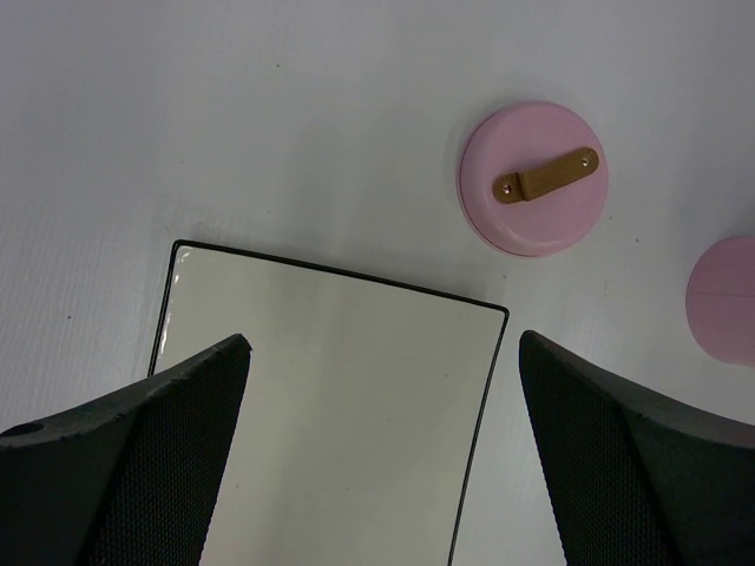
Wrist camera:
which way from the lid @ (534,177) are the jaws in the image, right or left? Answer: left
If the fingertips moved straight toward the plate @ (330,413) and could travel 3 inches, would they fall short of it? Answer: yes
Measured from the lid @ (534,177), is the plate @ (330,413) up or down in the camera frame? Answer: down
